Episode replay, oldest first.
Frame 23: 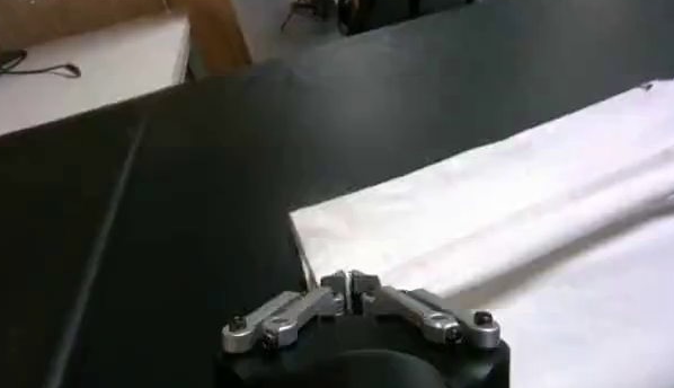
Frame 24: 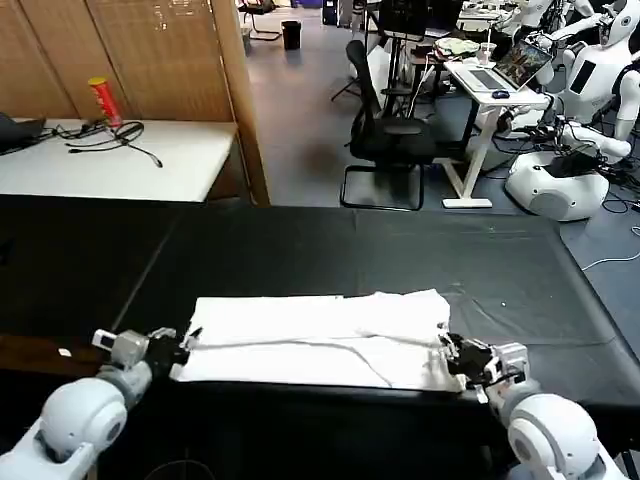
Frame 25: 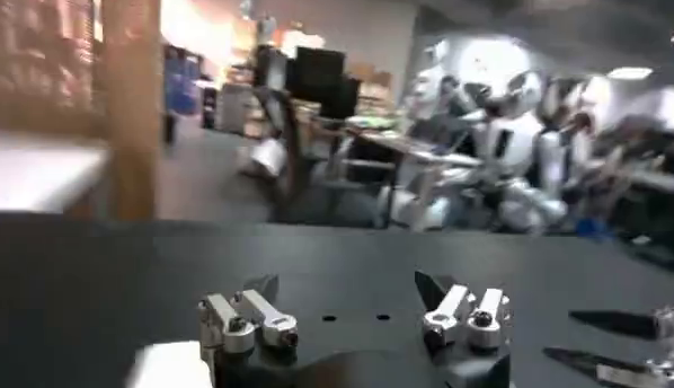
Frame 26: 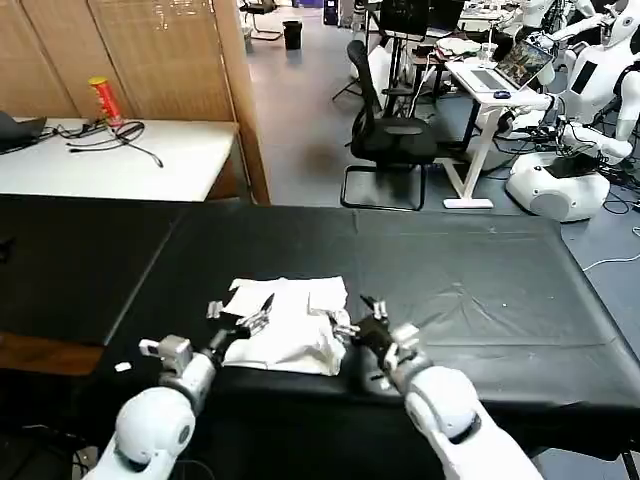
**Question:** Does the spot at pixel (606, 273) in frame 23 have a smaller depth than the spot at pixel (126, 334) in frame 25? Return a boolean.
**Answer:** true

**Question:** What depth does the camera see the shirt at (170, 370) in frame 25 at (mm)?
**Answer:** 309

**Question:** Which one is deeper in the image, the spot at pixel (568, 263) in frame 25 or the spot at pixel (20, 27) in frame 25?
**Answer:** spot at pixel (20, 27) in frame 25

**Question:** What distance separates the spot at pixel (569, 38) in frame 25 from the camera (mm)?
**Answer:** 5370

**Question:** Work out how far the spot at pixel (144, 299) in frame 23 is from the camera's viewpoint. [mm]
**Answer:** 294

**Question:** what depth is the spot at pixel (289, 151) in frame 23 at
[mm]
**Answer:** 405

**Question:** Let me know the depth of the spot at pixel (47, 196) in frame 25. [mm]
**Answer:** 646

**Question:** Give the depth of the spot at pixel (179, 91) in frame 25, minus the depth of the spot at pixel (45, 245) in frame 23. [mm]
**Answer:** 5465

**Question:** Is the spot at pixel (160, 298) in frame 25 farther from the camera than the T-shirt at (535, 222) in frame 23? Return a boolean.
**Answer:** true

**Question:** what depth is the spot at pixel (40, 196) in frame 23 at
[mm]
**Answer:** 434

